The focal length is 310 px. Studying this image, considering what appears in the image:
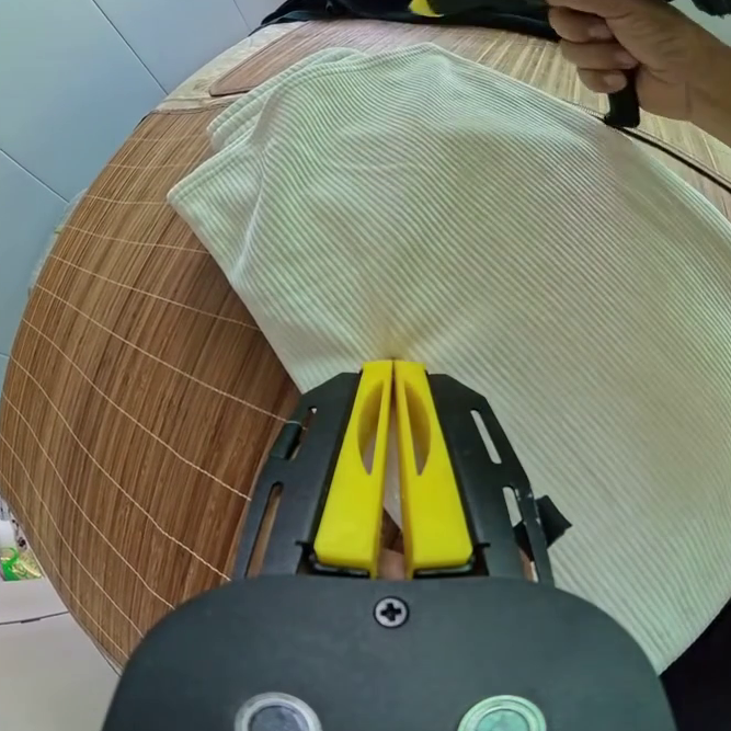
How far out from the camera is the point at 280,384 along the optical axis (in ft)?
1.001

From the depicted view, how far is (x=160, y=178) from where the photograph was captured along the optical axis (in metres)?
0.516

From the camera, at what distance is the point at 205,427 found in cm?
31.3

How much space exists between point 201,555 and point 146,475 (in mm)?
123

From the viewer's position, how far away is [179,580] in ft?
0.885

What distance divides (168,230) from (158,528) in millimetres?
447

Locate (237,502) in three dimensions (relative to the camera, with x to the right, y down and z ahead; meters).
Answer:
(-0.131, 0.135, 0.281)

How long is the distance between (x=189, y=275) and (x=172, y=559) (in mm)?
362

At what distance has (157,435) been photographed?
327mm

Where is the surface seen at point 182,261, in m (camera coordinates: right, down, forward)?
(-0.271, -0.152, 0.401)

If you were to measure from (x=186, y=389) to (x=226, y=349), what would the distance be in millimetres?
70

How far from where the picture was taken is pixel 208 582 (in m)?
0.262

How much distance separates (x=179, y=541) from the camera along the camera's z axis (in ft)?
0.928

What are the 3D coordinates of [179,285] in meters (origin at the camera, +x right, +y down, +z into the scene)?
(-0.263, -0.112, 0.387)

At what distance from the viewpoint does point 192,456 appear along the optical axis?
1.008ft

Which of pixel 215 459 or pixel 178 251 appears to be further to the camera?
pixel 178 251

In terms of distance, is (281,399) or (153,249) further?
(153,249)

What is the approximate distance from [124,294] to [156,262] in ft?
0.263

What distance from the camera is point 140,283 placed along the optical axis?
41.7 centimetres

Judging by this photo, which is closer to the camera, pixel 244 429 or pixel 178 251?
pixel 244 429

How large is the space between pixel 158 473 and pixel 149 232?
41.3 centimetres
